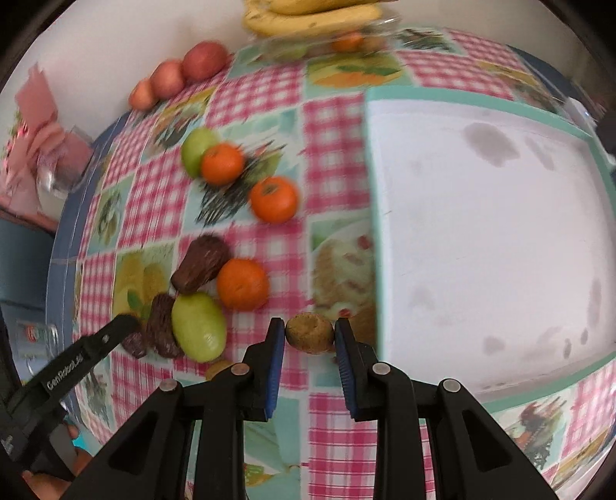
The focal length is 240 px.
- Relative to the camera, what is the 3D location of the green apple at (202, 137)? Give three values in cm along the axes x right, y up, z backward.
= [-9.7, 11.7, -18.1]
- Output the position of the small kiwi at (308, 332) relative to the camera: x, y, z in cm, axes x right, y up, z backward.
= [0.1, -3.5, -11.7]
